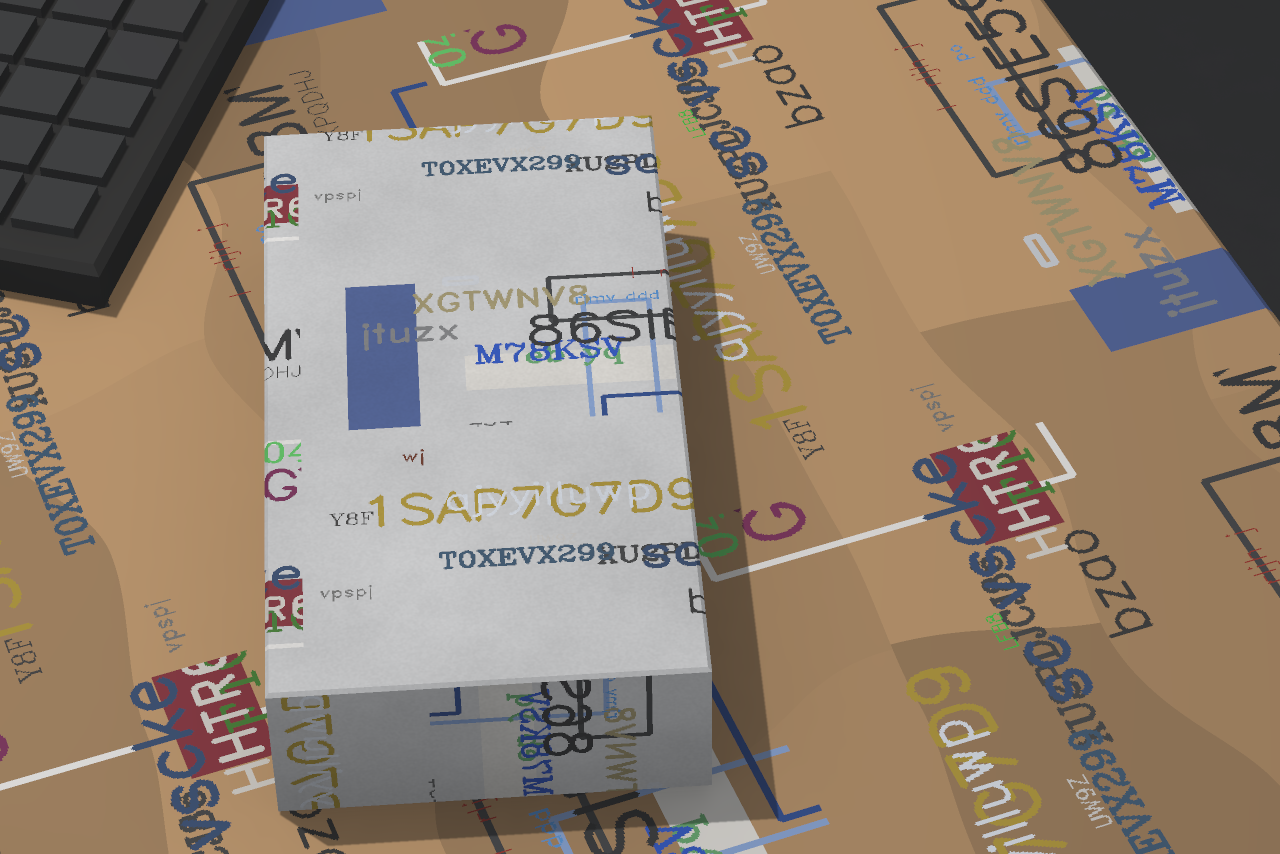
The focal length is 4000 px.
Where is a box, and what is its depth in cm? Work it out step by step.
Location: (476, 469)
Opposite edges: (265, 474), (687, 449)
Size in pixels = sqrt((687 - 265)**2 + (474 - 449)**2) = 423 px
Actual size ~ 9.1 cm
Distance from the camera = focal length * actual size / size in pixels = 4000 * 9.1 / 423 = 86.1 cm
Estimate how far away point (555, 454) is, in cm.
86.3
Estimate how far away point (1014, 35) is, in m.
1.02
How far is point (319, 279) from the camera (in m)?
0.90
